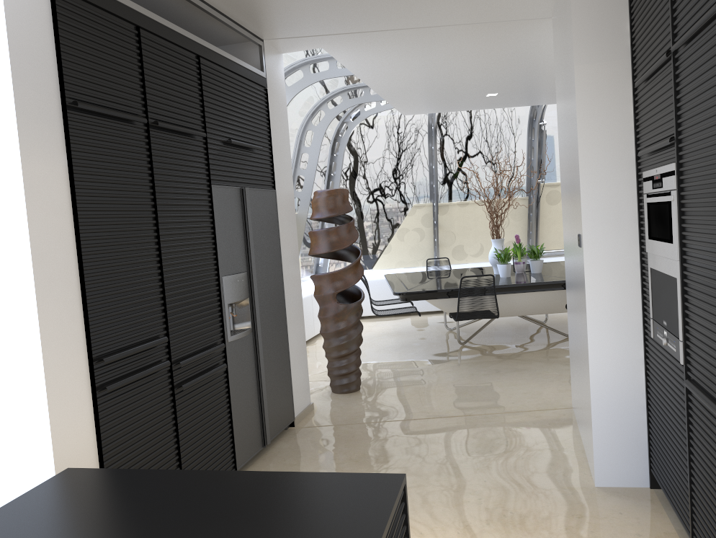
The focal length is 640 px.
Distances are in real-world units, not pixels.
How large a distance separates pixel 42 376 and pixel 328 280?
3.31m

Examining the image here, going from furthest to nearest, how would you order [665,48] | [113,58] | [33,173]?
1. [113,58]
2. [665,48]
3. [33,173]

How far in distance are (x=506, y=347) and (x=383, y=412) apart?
2.60 m

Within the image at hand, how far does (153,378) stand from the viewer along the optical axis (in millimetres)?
3104

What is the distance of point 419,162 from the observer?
32.7 feet

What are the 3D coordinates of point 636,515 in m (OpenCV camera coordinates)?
(1.35, 1.19, 3.10)

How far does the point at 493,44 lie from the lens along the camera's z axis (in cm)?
530

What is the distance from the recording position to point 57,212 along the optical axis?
2528 millimetres

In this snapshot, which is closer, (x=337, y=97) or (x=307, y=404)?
(x=307, y=404)

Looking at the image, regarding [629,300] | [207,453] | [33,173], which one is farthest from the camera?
[207,453]

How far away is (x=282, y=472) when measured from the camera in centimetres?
172

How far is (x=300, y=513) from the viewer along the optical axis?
1468 mm

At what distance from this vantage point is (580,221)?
3.44 m

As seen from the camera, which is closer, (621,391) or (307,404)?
(621,391)

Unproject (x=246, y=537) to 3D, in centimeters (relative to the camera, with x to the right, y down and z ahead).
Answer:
(-24, 58, 137)

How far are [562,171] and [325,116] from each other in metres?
4.40

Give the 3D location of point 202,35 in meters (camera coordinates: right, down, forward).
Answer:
(-1.10, -1.64, 4.48)

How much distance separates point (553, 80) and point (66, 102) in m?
5.66

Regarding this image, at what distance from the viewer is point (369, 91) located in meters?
8.11

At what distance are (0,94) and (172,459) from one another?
73.4 inches

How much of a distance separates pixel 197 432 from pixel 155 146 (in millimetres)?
1529

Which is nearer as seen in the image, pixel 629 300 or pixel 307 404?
pixel 629 300

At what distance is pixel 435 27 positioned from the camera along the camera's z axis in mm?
4701
